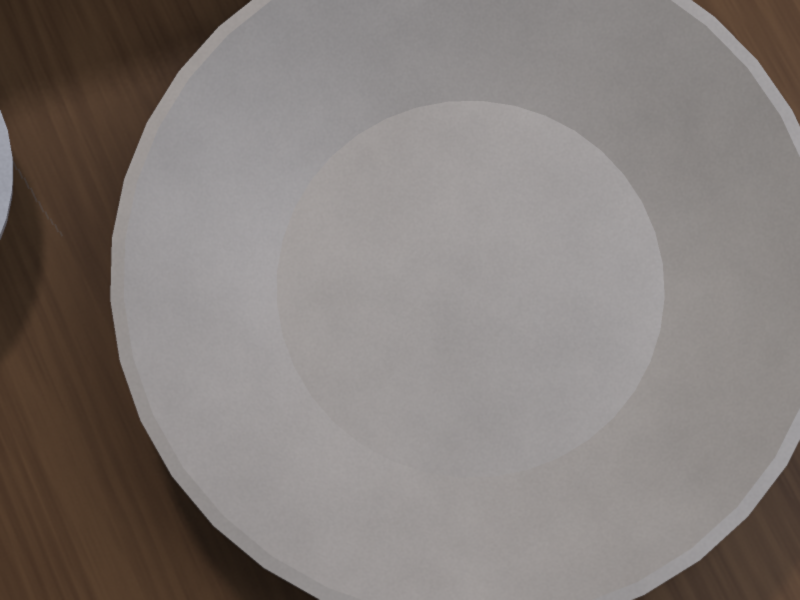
[request] Next, the distance between the plate at (466, 292) and the surface at (28, 365). Round it. Spell it out.
[reply] eleven centimetres
[request] At what distance from the camera does the plate at (466, 292) appear? Round it. Spell it out.
[reply] thirty-seven centimetres
[request] What's the distance from my viewpoint to the surface at (93, 59)? Round it. Spell it out.
[reply] thirty-nine centimetres
[request] The surface at (341, 351) is how far from the camera? Round it. Spell it out.
[reply] thirty-seven centimetres
[request] Tell me how far into the scene the surface at (587, 107) sits, measured from the camera. Round it. Spell it out.
[reply] thirty-eight centimetres
[request] Determine whether the surface at (430, 283) is positioned at a distance of less than 59 centimetres from the camera. Write 1 for yes and 0 for no.
[reply] 1
[request] Depth to the surface at (401, 169), please. Round it. Spell it out.
[reply] thirty-eight centimetres
